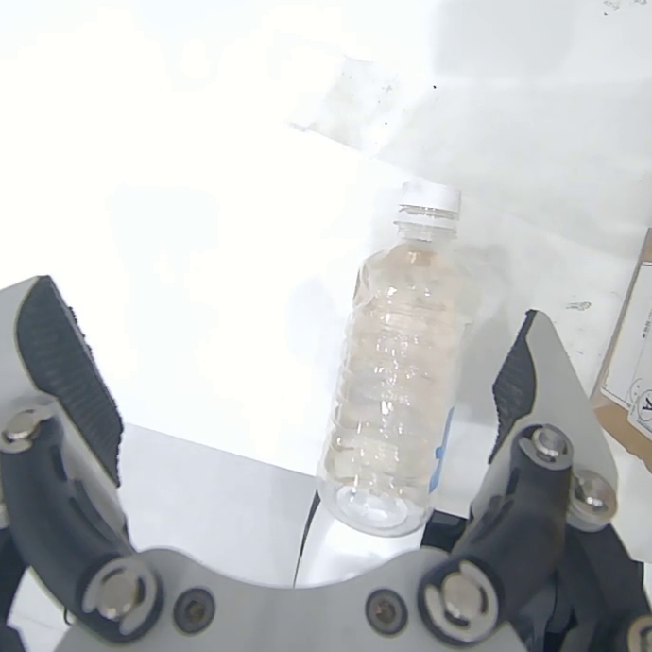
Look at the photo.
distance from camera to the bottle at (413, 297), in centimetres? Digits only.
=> 21.5
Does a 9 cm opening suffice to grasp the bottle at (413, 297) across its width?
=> Yes.
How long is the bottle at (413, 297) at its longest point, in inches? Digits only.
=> 7.0
